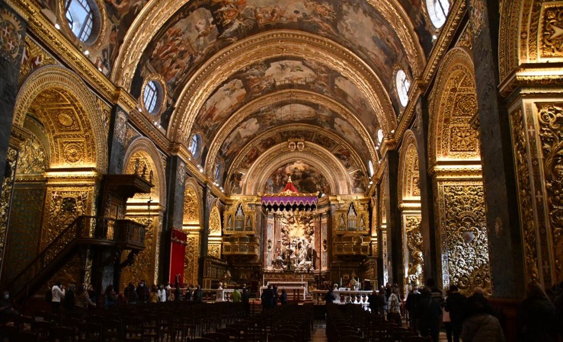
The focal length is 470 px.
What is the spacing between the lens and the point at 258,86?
25.7m

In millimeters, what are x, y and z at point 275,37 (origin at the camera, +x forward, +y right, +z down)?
(21375, -288, -6106)

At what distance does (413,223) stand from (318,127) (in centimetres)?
1400

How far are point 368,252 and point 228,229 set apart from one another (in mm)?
9106

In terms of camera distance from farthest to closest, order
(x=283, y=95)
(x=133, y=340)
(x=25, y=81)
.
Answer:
1. (x=283, y=95)
2. (x=25, y=81)
3. (x=133, y=340)

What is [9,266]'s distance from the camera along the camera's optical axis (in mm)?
14484

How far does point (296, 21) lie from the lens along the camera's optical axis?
20562mm

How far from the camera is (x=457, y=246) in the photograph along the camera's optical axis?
492 inches

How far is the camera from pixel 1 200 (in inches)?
415

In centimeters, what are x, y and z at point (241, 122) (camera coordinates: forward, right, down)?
(2823, -243, -293)

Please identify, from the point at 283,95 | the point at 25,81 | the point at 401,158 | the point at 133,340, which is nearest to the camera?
the point at 133,340

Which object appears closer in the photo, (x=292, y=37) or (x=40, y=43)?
(x=40, y=43)

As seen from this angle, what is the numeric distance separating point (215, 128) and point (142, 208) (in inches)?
298

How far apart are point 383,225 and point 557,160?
17443 mm

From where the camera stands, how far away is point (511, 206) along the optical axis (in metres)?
7.86

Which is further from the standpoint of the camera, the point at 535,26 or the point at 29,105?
the point at 29,105

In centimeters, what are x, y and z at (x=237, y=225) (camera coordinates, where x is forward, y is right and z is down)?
(3067, -286, 358)

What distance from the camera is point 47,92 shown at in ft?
44.3

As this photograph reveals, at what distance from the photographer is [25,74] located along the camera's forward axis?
11477mm

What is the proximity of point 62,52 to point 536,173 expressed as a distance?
1201 cm

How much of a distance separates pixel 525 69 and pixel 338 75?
15.8 metres

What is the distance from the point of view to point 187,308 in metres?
11.4

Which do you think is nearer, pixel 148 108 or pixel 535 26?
pixel 535 26
